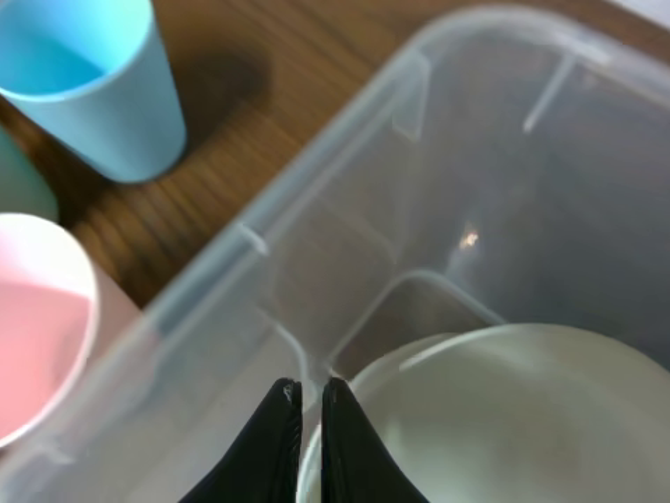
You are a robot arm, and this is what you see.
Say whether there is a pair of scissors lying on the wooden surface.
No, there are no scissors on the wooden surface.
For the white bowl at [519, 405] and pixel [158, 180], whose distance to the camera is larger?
Pixel [158, 180].
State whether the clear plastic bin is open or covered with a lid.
The clear plastic bin is open.
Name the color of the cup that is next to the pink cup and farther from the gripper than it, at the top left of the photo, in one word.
Blue
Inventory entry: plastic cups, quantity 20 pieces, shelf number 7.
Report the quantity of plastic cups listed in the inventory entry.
The listed quantity is 20 pieces.
